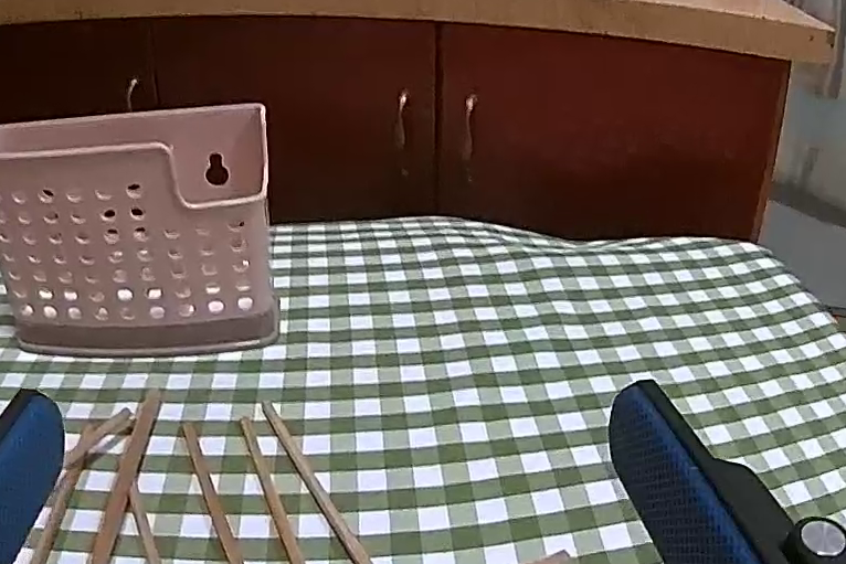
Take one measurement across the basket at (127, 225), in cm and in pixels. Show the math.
True span ≈ 15.7 cm
Edge pixels: (114, 115), (133, 354)
Apparent span = √((133 - 114)² + (354 - 115)²) = 240 px
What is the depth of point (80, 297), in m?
0.409
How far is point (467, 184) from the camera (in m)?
0.737
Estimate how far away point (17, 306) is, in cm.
41.8
